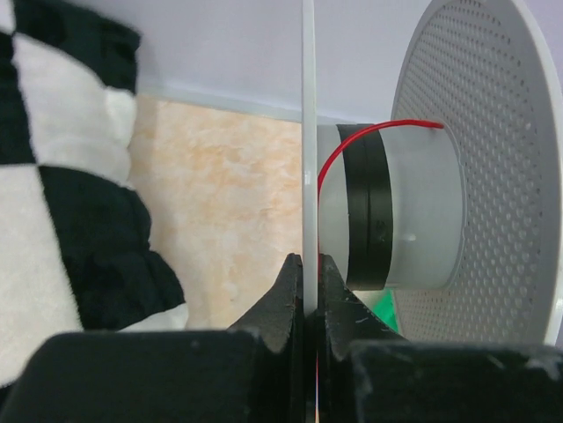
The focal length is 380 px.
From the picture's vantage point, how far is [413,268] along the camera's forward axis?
15.4cm

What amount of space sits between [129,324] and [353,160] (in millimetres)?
250

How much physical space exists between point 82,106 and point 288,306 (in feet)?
1.287

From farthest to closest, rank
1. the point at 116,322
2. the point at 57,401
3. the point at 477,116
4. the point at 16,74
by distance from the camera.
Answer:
the point at 16,74, the point at 116,322, the point at 477,116, the point at 57,401

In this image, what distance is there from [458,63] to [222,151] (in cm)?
48.5

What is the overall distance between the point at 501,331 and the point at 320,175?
83mm

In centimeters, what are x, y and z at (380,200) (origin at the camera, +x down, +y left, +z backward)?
(-0.4, -3.9, -14.8)

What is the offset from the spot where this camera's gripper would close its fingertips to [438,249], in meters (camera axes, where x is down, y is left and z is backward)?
(-0.004, -0.050, 0.002)

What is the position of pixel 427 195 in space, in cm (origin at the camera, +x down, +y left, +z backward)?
(-0.6, -5.8, -14.6)

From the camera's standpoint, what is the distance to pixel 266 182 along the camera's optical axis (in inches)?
23.87

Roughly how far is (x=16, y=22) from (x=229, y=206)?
0.310 metres

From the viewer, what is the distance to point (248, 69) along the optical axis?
1.962ft

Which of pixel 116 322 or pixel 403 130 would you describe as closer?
pixel 403 130

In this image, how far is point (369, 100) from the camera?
0.686m

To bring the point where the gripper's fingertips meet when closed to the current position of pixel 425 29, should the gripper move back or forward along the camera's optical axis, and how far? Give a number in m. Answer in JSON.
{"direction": "forward", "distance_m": 0.026}

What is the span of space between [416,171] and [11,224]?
0.283m

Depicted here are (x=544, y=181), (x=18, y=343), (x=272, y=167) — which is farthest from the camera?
(x=272, y=167)

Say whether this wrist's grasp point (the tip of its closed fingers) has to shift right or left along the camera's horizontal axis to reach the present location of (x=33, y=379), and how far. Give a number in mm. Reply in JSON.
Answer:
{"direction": "left", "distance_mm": 33}

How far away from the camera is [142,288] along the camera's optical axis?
35.8cm

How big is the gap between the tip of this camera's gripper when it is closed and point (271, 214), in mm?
442

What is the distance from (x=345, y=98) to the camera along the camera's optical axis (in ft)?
2.227

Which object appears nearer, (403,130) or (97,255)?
(403,130)

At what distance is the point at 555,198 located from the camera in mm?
89

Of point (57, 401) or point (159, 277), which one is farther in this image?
point (159, 277)

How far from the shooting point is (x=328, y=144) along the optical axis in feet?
0.514

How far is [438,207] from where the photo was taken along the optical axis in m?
0.145

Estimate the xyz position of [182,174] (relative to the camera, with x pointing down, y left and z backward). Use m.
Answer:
(-0.052, 0.141, -0.560)
